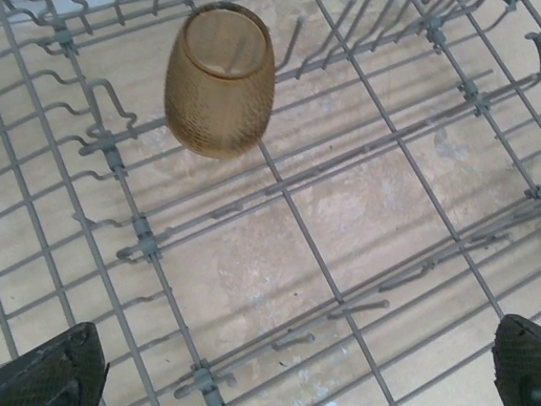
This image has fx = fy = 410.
Input: Tell me the distance from the camera to point x=293, y=317.
Output: Maybe 0.326 meters.
Input: Give the depth of point x=254, y=365 relative to the camera.
Output: The depth is 0.313 meters.
Input: In this picture, how far from the camera is point x=65, y=153?
Output: It's roughly 0.347 meters from the lens.
Input: What is the distance between point x=341, y=200 and point x=52, y=112, measured point to point?
Output: It comes to 0.260 meters.
Input: How far is point x=341, y=200 from where the picture was taken?
Output: The camera is 0.357 meters from point x=341, y=200.
